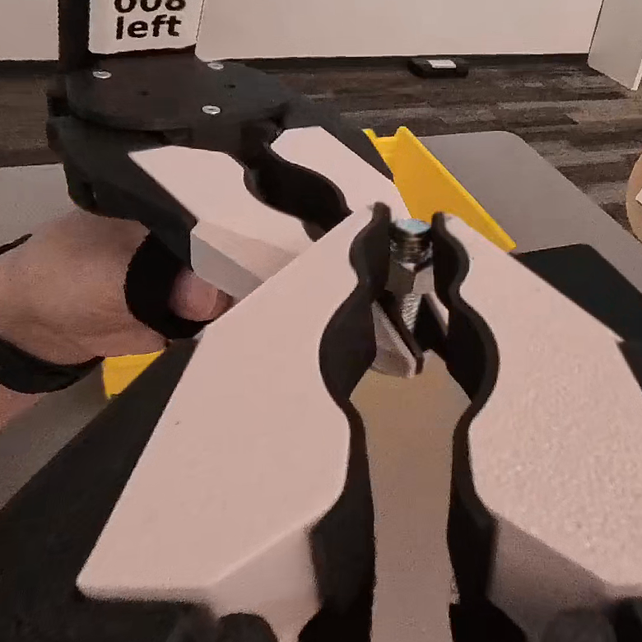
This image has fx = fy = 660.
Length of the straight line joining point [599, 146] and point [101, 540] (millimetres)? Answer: 2887 mm
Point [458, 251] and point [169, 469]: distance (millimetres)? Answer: 59 mm
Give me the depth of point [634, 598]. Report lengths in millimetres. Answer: 61 mm
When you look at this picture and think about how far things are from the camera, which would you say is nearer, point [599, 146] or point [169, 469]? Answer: point [169, 469]
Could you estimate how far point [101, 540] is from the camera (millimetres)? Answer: 74 mm
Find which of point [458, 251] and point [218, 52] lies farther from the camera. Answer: point [218, 52]
